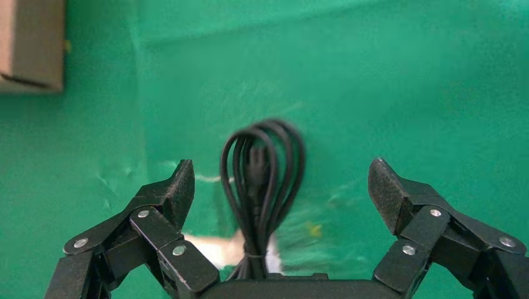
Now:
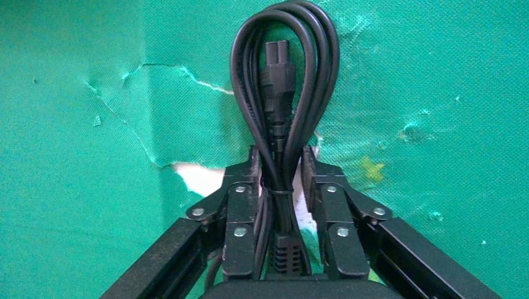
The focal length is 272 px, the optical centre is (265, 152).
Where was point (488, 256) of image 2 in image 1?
hidden
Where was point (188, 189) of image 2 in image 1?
hidden
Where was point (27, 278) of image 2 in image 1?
out of view
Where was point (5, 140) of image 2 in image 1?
[45, 227]
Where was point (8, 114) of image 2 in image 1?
[51, 207]
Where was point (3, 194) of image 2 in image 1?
[36, 271]
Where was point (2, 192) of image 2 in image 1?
[36, 269]
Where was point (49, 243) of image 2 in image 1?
out of view
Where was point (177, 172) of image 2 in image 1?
hidden
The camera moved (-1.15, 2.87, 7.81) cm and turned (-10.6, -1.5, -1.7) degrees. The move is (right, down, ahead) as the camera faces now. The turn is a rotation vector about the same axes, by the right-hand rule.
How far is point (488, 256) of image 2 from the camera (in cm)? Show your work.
In image 1: hidden, so can't triangulate
Depth ~ 16.4 cm
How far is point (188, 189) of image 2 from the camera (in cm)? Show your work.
In image 1: hidden, so can't triangulate
Depth ~ 19.8 cm
